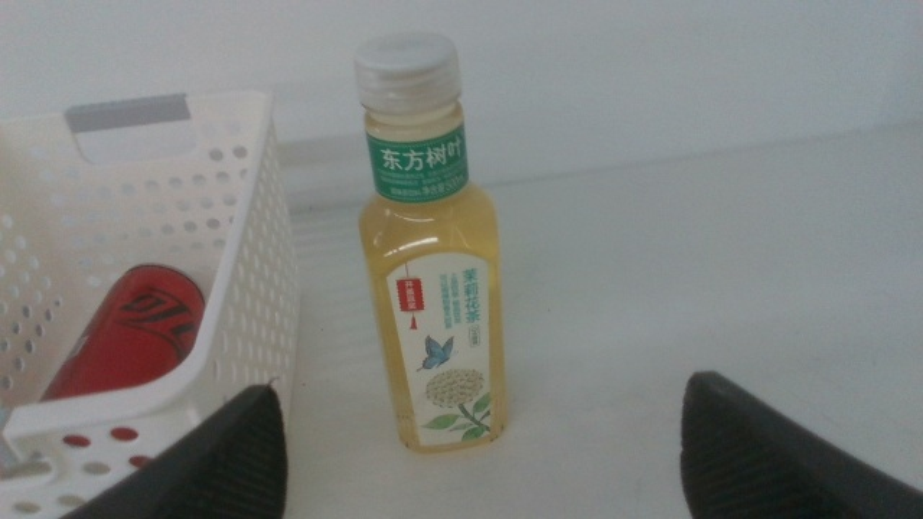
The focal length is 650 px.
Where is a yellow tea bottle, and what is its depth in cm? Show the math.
Position in the image: (427, 221)
Edges: (365, 253), (497, 228)
Apparent size = sqrt((497 - 365)**2 + (253 - 228)**2) = 134 px
Physical size ~ 5.7 cm
Depth = focal length * physical size / apparent size = 650 * 5.7 / 134 = 27.6 cm
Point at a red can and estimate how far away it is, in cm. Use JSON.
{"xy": [136, 340], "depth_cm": 34.5}
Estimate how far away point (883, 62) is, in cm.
56.3
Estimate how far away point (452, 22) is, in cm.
49.1
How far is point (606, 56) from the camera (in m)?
0.524
